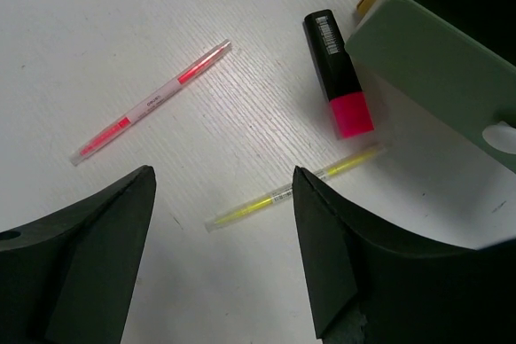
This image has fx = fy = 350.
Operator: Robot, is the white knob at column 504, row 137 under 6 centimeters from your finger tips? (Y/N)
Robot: N.
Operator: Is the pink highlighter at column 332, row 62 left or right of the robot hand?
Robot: Pretty sure it's right.
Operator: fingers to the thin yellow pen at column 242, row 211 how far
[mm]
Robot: roughly 125 millimeters
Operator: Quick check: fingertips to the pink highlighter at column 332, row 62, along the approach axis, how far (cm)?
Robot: 13.7 centimeters from the fingertips.
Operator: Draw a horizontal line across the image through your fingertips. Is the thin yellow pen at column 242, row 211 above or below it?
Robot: The thin yellow pen at column 242, row 211 appears below the fingertips in the image.
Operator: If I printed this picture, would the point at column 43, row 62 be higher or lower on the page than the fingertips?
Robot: The point at column 43, row 62 is higher in the picture.
